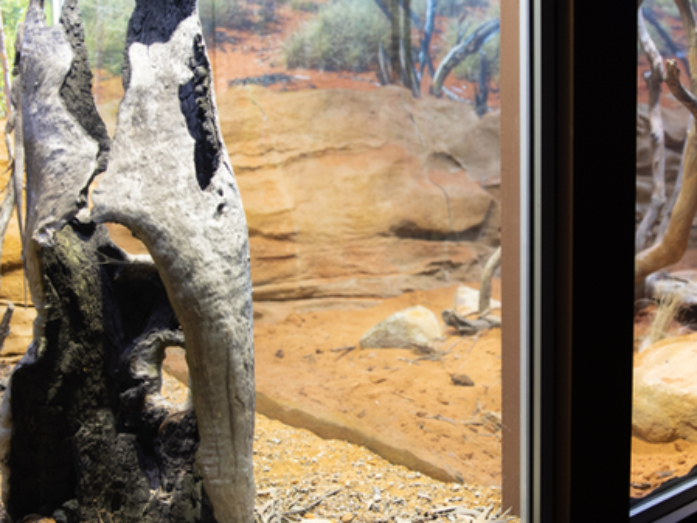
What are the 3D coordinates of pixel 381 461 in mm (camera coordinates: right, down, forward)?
(107, 609, 2423)

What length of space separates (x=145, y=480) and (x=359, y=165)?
2.18 m

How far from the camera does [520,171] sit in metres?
1.47

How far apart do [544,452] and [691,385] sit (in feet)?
5.19

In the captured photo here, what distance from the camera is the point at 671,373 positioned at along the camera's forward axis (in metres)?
2.93

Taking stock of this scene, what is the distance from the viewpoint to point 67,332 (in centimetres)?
187

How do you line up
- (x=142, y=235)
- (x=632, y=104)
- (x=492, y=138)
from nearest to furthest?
(x=632, y=104) → (x=142, y=235) → (x=492, y=138)

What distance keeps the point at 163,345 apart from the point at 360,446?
86 cm

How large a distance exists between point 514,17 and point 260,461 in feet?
4.47

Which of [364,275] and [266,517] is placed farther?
[364,275]

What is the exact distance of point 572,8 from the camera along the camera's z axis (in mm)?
1333

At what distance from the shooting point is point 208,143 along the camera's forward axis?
1.79 meters

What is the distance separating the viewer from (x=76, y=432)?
189 centimetres

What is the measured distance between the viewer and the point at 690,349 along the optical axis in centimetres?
315

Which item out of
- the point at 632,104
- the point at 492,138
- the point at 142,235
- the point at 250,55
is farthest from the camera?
the point at 492,138

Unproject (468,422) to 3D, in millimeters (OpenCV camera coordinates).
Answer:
(408, 542, 2636)

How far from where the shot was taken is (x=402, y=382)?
10.6 ft

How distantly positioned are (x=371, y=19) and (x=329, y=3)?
23 centimetres

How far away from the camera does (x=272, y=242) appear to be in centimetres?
353

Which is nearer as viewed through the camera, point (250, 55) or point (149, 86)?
point (149, 86)

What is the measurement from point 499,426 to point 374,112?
1.87 meters

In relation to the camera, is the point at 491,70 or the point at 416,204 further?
the point at 416,204

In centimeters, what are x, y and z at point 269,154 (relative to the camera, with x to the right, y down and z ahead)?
(-32, -46, 338)
